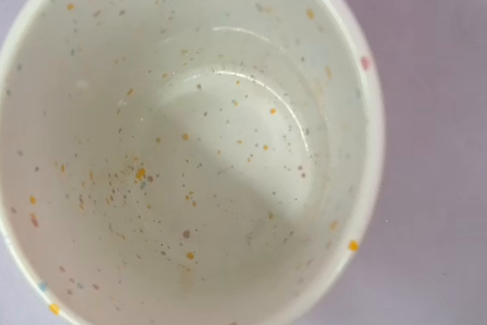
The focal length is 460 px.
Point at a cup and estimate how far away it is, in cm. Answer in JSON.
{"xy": [183, 129], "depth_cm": 17.7}
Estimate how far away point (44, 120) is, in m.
0.121
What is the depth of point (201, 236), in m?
0.180
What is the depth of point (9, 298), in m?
0.215
